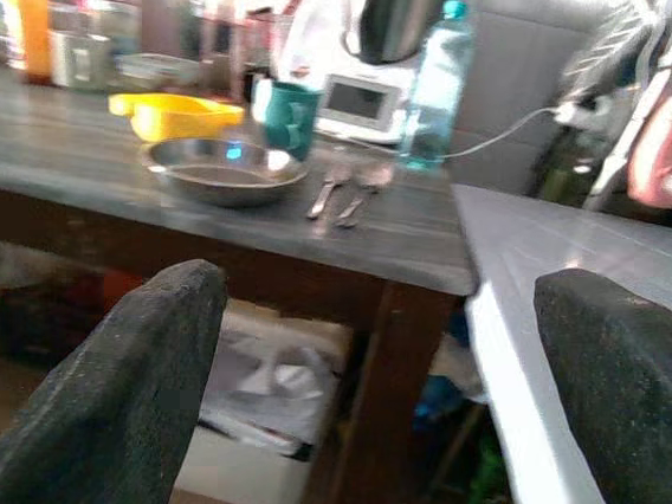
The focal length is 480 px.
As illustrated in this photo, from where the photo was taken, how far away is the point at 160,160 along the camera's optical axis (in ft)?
1.570

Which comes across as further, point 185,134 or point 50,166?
point 185,134

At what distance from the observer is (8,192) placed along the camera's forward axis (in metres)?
0.438

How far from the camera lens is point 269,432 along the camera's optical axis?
804mm

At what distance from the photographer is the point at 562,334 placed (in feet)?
0.295

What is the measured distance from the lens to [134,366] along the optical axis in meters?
0.062

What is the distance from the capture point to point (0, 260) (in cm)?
105.4

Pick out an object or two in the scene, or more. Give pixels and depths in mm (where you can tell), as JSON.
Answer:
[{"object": "white appliance", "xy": [361, 86], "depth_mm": 783}, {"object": "spoon", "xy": [381, 174], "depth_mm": 588}, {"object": "water bottle", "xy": [432, 86]}, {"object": "fork", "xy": [329, 187], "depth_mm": 532}]

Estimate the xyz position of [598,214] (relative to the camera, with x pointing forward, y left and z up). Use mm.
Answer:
(683, -375, 54)

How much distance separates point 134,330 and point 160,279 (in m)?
0.018

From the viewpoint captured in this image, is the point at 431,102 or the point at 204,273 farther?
the point at 431,102

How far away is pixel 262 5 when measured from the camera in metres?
0.936

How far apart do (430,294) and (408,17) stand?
1.788ft

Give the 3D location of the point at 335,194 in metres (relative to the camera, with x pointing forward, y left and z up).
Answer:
(0.527, 0.000, 0.064)

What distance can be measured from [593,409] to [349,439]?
0.485 metres

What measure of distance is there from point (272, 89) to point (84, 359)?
52.2 centimetres

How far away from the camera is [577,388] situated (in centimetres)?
8.5

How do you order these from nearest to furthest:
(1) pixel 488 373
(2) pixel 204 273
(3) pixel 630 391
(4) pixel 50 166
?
(3) pixel 630 391 < (2) pixel 204 273 < (1) pixel 488 373 < (4) pixel 50 166
